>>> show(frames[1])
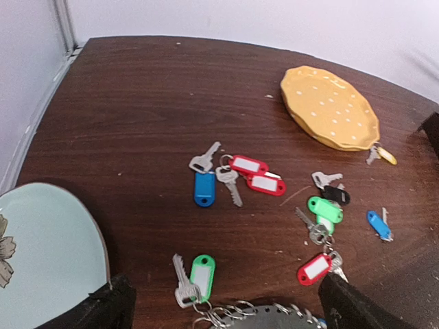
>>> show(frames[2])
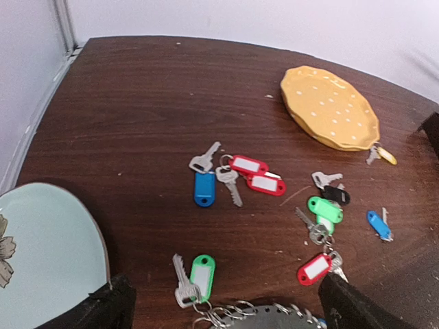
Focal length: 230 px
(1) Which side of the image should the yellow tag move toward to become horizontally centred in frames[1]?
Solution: Left
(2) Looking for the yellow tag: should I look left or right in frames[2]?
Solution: Right
